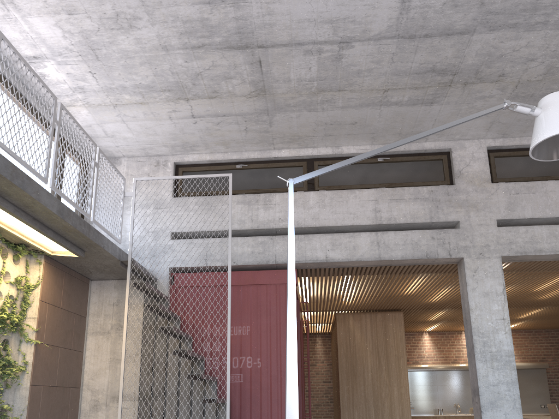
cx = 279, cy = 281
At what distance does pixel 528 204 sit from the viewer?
7.01 m

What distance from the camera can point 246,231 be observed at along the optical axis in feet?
24.0

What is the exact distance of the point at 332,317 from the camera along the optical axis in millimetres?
11617

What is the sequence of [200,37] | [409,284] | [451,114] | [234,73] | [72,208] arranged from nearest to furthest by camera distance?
[200,37] < [234,73] < [451,114] < [72,208] < [409,284]

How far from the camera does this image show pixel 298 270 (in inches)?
293

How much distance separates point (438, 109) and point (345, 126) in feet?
4.22

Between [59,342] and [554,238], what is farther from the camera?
[554,238]

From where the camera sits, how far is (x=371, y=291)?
351 inches

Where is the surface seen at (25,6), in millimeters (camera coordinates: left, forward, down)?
(2521, 4760, -2739)

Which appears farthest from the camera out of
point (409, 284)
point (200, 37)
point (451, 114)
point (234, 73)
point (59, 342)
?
point (409, 284)

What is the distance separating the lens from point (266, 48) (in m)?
5.37

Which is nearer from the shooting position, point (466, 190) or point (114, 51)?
point (114, 51)

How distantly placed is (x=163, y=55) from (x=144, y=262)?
9.77ft

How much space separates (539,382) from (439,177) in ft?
29.5

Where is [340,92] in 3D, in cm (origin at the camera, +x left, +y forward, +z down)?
(-78, 616, -243)

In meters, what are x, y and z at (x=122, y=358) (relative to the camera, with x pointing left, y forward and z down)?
(1.93, 5.88, 0.94)

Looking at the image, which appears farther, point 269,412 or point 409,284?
point 409,284

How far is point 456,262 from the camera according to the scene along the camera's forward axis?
7146 millimetres

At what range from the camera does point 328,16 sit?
16.2 ft

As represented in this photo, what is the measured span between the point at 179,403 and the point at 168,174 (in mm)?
3525

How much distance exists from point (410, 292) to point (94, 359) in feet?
18.7

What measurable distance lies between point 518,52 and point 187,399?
5993mm

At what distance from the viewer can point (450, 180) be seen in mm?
7285
